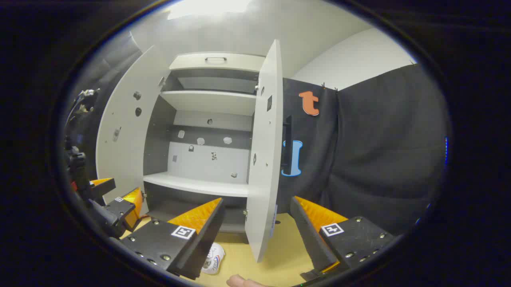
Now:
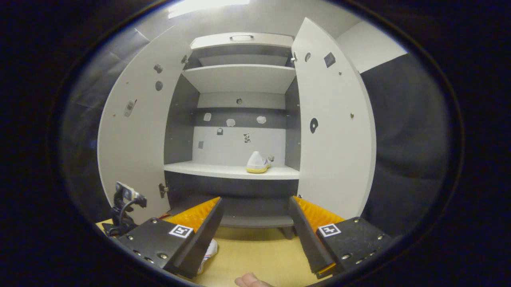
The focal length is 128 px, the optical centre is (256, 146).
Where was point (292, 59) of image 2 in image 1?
[256, 87]
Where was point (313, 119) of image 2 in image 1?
[255, 154]
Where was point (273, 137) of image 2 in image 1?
[237, 157]
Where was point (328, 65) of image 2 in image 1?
[268, 108]
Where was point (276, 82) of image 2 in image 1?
[243, 107]
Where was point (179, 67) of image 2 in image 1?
[157, 90]
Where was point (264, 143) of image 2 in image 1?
[229, 161]
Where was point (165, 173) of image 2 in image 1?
[144, 183]
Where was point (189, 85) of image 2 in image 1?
[166, 104]
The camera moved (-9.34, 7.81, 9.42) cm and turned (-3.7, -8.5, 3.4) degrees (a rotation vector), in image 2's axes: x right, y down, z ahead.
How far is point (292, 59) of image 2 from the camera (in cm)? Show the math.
Match in image 1: (256, 87)
Lens distortion: too large to triangulate
Depth by eye ≈ 40.5 cm
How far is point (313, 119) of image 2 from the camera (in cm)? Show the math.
Match in image 1: (255, 154)
Lens distortion: too large to triangulate
Depth by eye ≈ 30.4 cm
